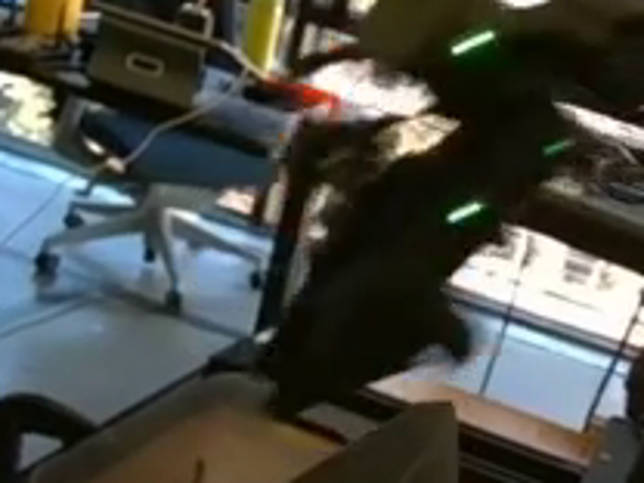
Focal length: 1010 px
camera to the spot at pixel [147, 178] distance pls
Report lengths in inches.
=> 127.0 in.
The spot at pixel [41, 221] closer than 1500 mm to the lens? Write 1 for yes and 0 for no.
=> 0
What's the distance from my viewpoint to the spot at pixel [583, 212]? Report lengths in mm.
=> 1204 mm.
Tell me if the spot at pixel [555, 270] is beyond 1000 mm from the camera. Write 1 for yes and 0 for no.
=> 1
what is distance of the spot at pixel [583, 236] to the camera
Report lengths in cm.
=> 120.1 cm.
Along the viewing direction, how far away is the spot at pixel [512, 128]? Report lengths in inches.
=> 19.3 in.
